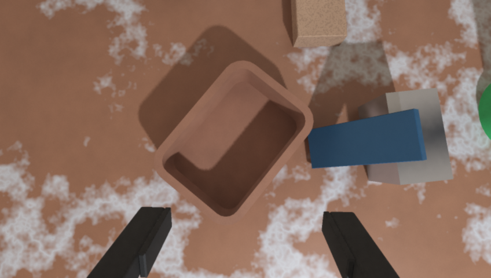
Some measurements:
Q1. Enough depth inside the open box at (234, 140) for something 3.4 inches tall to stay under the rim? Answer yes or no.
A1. no

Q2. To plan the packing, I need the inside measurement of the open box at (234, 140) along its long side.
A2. ~4.8 inches

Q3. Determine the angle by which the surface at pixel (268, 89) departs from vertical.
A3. ~1°

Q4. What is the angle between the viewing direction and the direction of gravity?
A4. ~5°

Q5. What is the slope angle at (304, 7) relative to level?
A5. ~0°

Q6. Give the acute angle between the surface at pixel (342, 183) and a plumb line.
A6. ~90°

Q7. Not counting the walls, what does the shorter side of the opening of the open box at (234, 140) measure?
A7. ~3.3 inches

